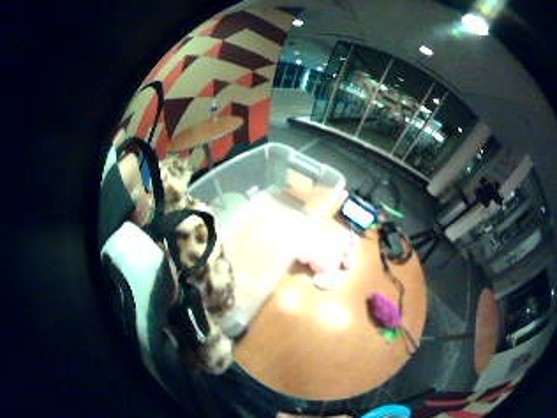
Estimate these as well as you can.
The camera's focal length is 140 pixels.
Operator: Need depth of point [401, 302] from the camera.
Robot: About 11 in.
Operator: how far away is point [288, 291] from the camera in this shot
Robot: About 13 in.
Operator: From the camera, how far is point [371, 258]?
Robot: About 15 in.
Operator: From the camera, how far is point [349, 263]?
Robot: About 15 in.
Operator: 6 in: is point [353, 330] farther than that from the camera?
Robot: Yes.
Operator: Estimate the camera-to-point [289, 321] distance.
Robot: About 11 in.
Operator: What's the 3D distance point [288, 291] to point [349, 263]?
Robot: About 8 in.
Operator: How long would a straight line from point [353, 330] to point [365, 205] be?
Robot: About 15 in.
